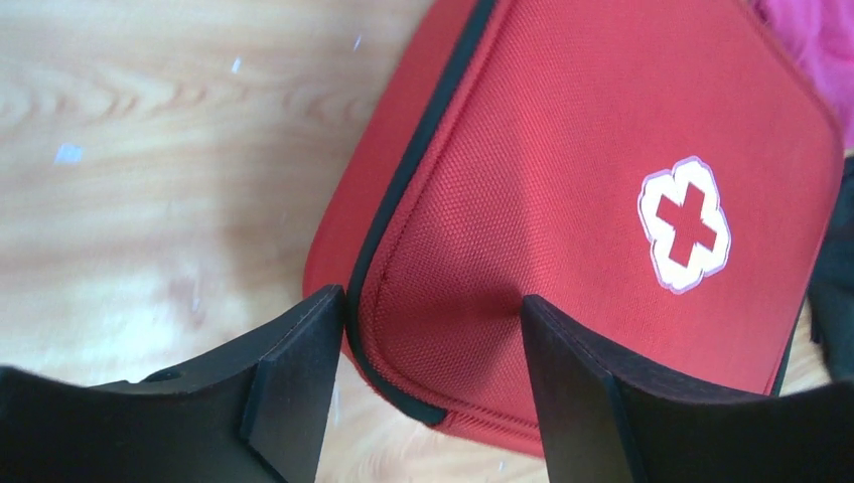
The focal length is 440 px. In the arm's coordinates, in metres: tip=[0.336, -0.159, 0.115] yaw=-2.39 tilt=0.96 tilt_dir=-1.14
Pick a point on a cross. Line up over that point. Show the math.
Cross: at (680, 216)
Spot straight below the gripper: (432, 300)
Offset right in the picture ≈ 0.125 m
Offset up in the picture ≈ 0.035 m
Picture right, in the arm's axes = (cos(yaw), sin(yaw)) = (cos(-2.39), sin(-2.39)) = (-0.731, -0.683)
Picture up, in the arm's axes = (-sin(yaw), cos(yaw)) = (0.683, -0.731)
Move = offset right × picture right + offset up × picture up = 0.125 × (-0.731, -0.683) + 0.035 × (0.683, -0.731) = (-0.067, -0.111) m
Goal = tip + move = (0.336, -0.159) + (-0.067, -0.111) = (0.269, -0.270) m
Length of the move = √((-0.067)² + (-0.111)²) = 0.130 m
Lined up to begin with (within 0.02 m)? 0.130 ≥ 0.02, so no
